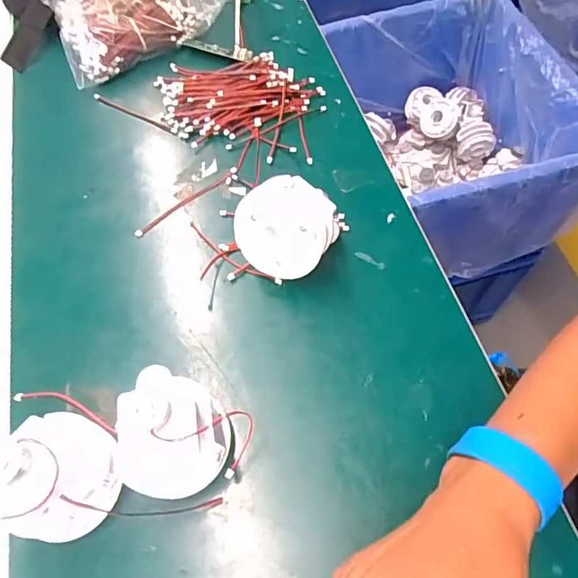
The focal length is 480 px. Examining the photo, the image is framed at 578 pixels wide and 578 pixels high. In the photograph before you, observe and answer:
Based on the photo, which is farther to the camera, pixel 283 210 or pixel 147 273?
pixel 147 273

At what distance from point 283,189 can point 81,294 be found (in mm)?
188

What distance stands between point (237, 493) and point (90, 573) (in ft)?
0.324

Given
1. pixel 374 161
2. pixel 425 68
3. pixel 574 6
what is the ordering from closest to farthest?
pixel 374 161 < pixel 425 68 < pixel 574 6

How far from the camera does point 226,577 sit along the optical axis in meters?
0.290

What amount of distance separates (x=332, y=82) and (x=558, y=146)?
17.53 inches

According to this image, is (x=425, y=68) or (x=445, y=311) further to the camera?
(x=425, y=68)

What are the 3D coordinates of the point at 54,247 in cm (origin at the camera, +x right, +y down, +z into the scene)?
(-20.2, -3.6, 41.4)

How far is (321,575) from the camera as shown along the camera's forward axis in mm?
288

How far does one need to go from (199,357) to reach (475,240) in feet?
1.825

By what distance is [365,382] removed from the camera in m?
0.343

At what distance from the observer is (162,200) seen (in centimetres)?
43.1

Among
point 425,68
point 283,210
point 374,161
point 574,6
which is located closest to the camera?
point 283,210

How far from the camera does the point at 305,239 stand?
34.5 centimetres

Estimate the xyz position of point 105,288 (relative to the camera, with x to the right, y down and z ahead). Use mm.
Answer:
(-150, -1, 392)

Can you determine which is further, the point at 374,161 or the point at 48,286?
the point at 374,161

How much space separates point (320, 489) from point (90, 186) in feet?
1.091

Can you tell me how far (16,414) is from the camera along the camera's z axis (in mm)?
336

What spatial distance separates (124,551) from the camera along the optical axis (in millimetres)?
298

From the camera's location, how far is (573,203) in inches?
28.89

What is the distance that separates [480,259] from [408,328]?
19.54 inches

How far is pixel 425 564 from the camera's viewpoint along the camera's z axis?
0.197 meters

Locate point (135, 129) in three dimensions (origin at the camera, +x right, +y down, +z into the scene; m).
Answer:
(-0.153, -0.160, 0.478)
